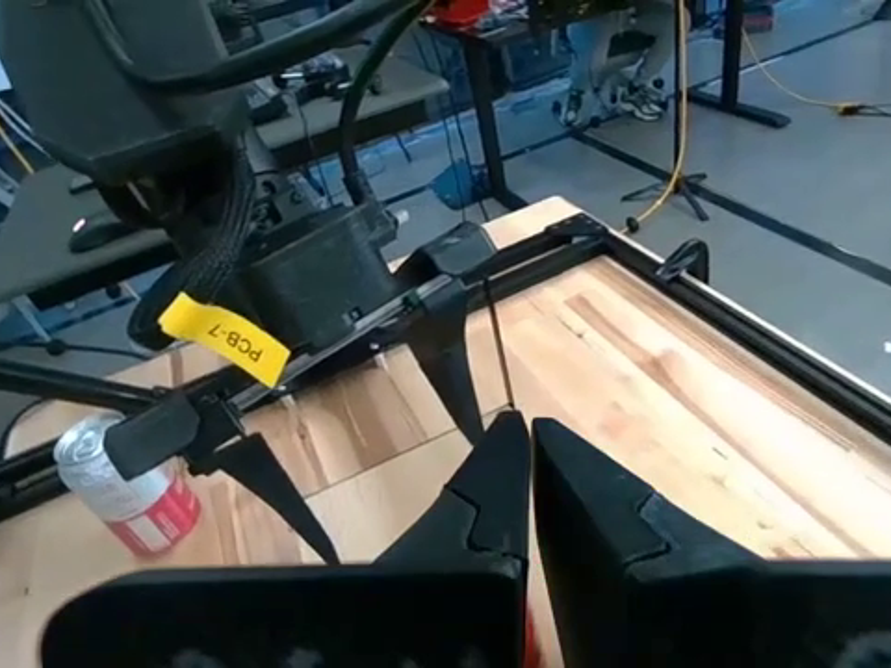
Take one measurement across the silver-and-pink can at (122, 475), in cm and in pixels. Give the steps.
Real span: about 12.5 cm
Endpoints: (75, 427), (182, 535)
Span in pixels = sqrt((182 - 75)^2 + (535 - 427)^2) = 152 px
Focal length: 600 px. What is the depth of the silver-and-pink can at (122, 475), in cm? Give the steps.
Depth = focal length * real span / span in pixels = 600 * 12.5 / 152 = 49.3 cm
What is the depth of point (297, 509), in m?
0.26
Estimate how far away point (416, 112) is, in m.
1.05
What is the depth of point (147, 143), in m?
0.20
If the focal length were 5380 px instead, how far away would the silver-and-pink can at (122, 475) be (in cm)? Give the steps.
Depth = focal length * real span / span in pixels = 5380 * 12.5 / 152 = 442.4 cm
